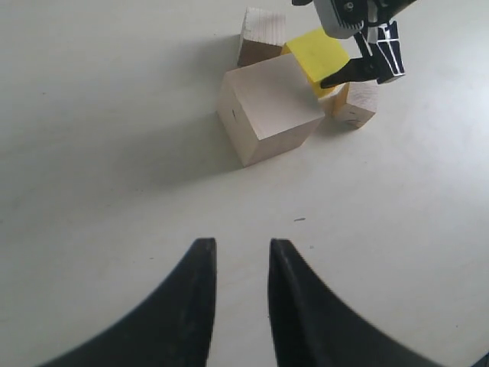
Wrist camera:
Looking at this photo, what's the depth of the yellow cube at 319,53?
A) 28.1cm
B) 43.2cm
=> B)
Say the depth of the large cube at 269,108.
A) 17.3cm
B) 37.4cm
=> B)
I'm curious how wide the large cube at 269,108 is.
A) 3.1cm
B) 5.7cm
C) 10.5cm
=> C)
